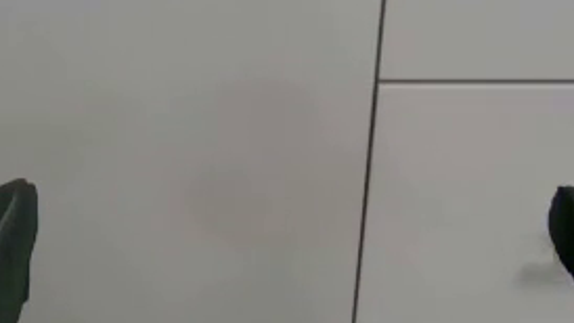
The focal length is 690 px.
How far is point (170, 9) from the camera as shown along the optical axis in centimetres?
38.5

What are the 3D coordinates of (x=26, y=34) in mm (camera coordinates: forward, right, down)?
(393, -149, -72)

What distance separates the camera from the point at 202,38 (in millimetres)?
394

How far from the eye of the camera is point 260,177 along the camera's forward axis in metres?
0.444

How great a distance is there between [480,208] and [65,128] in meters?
0.272

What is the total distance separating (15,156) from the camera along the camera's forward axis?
0.439 m

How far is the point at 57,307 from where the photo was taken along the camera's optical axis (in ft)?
1.682

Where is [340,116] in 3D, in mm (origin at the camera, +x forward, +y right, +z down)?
(421, 32, -26)

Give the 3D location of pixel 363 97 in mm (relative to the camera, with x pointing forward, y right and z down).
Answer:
(414, 45, -37)

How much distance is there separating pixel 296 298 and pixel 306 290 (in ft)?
0.036

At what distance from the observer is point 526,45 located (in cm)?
40.0

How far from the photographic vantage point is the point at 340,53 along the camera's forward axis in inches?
15.73

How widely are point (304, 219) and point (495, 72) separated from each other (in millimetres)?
150

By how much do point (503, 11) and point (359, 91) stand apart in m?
0.089

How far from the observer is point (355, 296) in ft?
1.653

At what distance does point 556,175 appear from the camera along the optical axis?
447 millimetres

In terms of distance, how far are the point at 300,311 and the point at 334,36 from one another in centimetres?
21.5

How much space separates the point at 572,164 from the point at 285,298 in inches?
8.40
